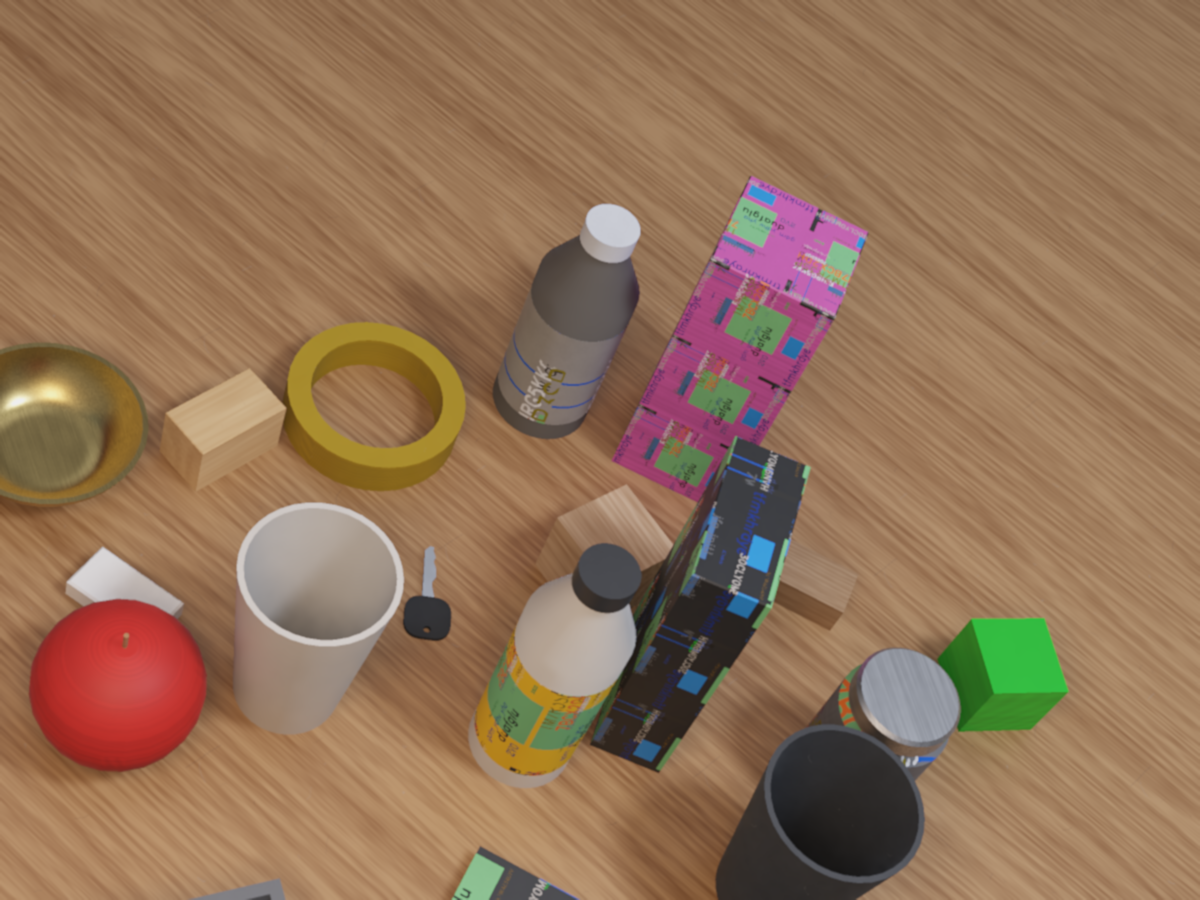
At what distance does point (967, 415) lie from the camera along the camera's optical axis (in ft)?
4.04

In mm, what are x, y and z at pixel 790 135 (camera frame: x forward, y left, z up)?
(1340, -134, 222)

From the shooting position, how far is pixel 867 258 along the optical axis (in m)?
1.29

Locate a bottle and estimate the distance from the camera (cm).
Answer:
(570, 327), 104.4 cm

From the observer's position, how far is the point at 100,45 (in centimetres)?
120.8

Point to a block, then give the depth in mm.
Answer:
[222, 429], 1022 mm

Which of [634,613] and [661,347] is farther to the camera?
[661,347]

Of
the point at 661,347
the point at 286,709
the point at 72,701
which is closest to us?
the point at 72,701

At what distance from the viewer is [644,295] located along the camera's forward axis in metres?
1.21

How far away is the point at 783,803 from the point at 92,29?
65.9 centimetres

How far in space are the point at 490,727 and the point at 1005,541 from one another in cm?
38.4

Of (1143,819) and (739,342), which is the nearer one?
(739,342)

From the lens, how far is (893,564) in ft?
3.75

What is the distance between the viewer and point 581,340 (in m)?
1.05

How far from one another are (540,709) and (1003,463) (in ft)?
1.40

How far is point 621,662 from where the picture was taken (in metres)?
0.90

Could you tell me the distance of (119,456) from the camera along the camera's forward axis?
3.356ft

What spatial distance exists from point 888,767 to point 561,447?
297 mm

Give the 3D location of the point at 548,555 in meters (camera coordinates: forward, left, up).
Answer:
(1.057, 0.029, -0.059)
